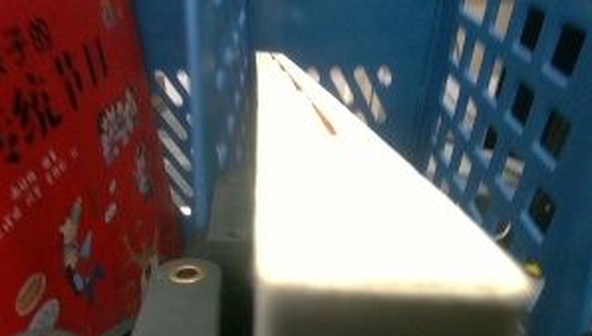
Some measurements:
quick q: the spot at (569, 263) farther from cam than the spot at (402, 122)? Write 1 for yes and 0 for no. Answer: 0
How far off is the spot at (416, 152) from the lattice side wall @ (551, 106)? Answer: They're about 5.1 inches apart.
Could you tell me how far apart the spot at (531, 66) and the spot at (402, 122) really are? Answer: My estimate is 4.8 inches.
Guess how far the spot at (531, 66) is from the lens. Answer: Roughly 3.8 inches from the viewpoint.
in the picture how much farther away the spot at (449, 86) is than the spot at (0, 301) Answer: The gap is 3.2 inches.
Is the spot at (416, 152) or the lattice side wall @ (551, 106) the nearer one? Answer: the lattice side wall @ (551, 106)
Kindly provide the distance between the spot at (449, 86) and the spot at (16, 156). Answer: Approximately 6.1 inches.
